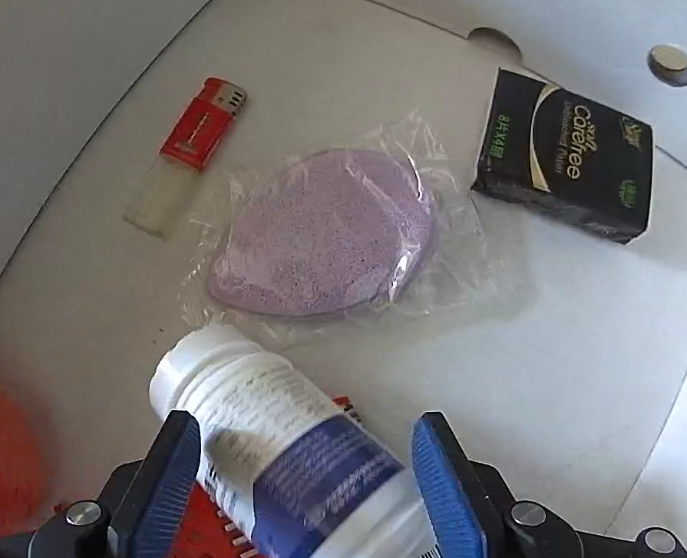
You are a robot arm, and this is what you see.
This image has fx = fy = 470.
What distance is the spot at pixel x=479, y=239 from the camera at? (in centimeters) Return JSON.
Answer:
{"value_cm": 18.6}
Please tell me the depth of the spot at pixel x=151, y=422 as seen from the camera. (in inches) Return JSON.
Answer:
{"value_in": 7.0}
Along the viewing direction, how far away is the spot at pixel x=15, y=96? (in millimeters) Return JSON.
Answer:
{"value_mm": 152}
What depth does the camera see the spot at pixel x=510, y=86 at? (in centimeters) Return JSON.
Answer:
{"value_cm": 17.5}
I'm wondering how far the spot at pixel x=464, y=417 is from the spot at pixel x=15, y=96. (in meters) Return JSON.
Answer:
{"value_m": 0.223}
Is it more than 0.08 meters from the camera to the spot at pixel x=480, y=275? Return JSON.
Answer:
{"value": true}
